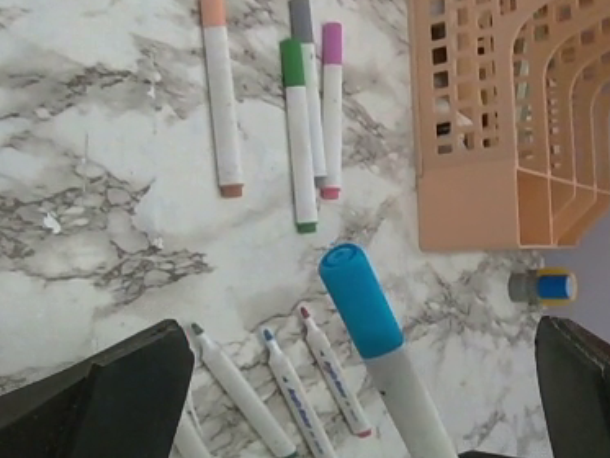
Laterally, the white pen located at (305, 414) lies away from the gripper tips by 0.045 m to the left.
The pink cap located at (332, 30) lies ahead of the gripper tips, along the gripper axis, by 0.318 m.
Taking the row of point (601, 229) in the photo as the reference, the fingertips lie below it.
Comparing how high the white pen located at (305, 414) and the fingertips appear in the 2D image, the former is lower.
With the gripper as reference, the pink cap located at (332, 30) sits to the left.
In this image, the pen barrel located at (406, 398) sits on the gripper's right.
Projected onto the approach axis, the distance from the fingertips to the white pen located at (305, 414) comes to 0.095 m.
